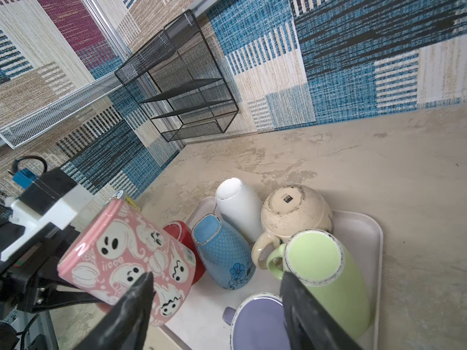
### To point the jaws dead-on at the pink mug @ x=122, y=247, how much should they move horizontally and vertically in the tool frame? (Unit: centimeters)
Left 9.0 centimeters, then down 5.2 centimeters.

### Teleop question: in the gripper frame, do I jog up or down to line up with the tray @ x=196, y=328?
Down.

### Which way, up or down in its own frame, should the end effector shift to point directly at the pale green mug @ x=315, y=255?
Down.

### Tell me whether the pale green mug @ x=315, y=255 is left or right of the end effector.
Right.

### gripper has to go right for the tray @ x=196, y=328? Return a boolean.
False

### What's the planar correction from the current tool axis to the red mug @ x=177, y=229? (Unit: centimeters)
Left 8.0 centimeters, then down 16.9 centimeters.

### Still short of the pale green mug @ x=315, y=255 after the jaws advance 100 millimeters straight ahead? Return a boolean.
False

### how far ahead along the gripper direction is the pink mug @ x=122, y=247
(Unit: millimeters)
73 millimeters.

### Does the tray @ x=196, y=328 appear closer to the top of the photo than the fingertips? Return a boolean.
False.

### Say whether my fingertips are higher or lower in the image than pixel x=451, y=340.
Higher.

